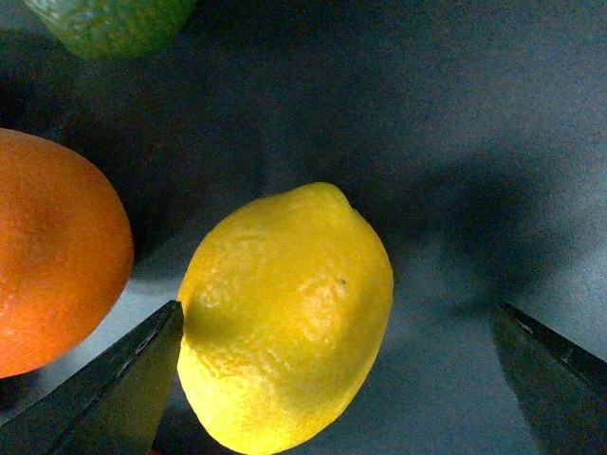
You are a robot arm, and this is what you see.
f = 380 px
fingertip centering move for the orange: 0.090 m to the left, 0.003 m up
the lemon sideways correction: 0.013 m to the left
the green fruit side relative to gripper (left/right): left
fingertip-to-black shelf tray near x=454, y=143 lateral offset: 0.044 m to the right
